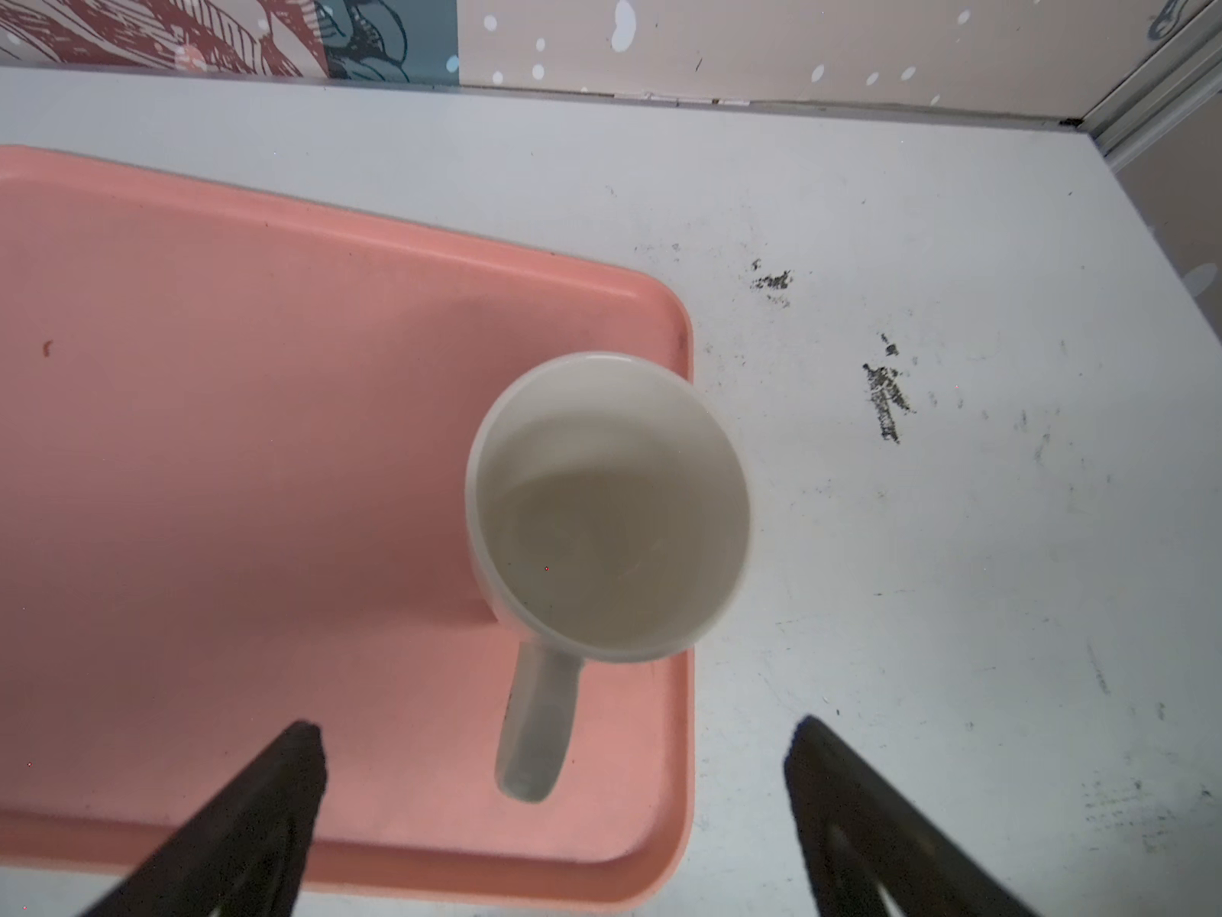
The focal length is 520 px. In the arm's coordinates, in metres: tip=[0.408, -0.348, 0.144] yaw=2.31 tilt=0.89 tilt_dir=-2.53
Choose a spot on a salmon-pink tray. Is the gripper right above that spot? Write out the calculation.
Salmon-pink tray: pixel (160, 387)
Where the gripper would land: (521, 730)
Offset right in the image ≈ -0.157 m
Offset up in the image ≈ 0.129 m
Image right, in the arm's axes = (cos(yaw), sin(yaw)) = (cos(2.31), sin(2.31)) = (-0.674, 0.739)
Image up, in the arm's axes = (-sin(yaw), cos(yaw)) = (-0.739, -0.674)
Move = offset right · image right + offset up · image up = -0.157 · (-0.674, 0.739) + 0.129 · (-0.739, -0.674) = (0.010, -0.203) m
Goal = tip + move = (0.408, -0.348) + (0.010, -0.203) = (0.418, -0.551) m
Length of the move = √(0.010² + (-0.203)²) = 0.203 m
Lined up (within 0.02 m)? 0.203 ≥ 0.02, so no
